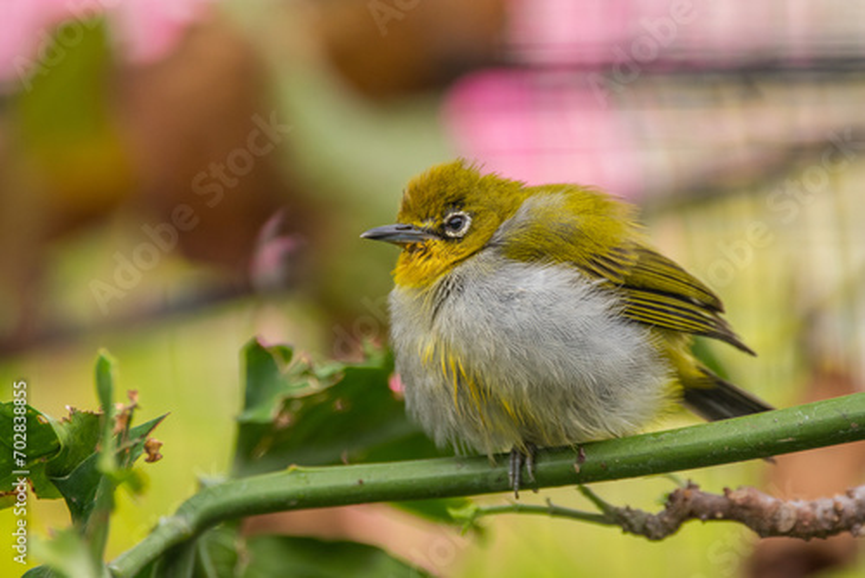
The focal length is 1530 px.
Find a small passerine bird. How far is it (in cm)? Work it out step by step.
Location: (542, 317)
Endpoints: (365, 237), (767, 407)
Span in pixels = sqrt((767 - 365)^2 + (407 - 237)^2) = 436 px
Physical span: about 9.6 cm
Distance = focal length * physical span / span in pixels = 1530 * 9.6 / 436 = 33.7 cm
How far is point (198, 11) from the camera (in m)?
0.459
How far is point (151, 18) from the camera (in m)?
0.452
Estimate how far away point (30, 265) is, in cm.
42.1
